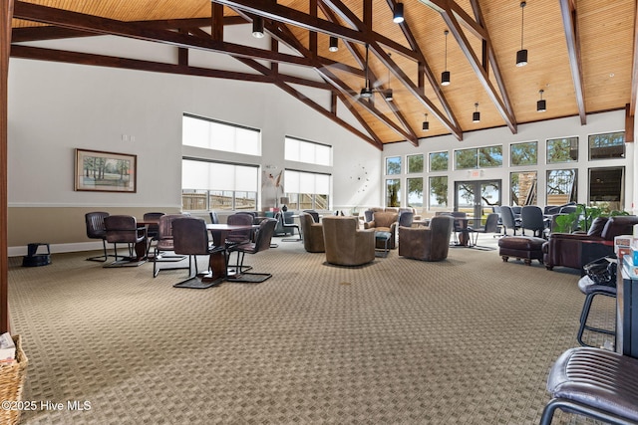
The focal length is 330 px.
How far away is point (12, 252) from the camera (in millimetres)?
6422

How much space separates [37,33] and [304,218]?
6.27 metres

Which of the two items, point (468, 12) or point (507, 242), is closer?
point (507, 242)

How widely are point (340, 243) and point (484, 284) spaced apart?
228 cm

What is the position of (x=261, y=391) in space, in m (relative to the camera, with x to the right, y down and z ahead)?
(-0.33, 1.02, 1.90)

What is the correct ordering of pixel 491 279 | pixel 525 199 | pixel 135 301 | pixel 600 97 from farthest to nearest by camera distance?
pixel 525 199 → pixel 600 97 → pixel 491 279 → pixel 135 301

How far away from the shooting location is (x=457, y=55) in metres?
9.33

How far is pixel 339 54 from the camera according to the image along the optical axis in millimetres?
10516

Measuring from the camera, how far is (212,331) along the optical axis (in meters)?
2.80

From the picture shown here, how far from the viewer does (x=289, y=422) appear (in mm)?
1642

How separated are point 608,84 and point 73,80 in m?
13.2

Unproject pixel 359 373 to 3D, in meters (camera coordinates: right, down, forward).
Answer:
(0.26, 1.02, 2.12)

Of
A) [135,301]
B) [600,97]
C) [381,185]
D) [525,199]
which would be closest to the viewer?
[135,301]

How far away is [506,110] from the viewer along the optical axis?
35.2 ft

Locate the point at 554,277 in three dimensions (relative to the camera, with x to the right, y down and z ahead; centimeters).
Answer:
(361, 99, 513)

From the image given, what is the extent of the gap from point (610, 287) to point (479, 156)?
38.1 ft

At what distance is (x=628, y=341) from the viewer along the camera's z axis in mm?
1324

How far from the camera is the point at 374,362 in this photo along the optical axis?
227 centimetres

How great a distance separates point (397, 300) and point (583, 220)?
14.8 ft

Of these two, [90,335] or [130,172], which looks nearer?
[90,335]

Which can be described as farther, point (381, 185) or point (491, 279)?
point (381, 185)

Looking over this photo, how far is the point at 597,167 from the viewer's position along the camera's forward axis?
10422mm

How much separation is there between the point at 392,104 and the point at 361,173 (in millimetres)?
3455
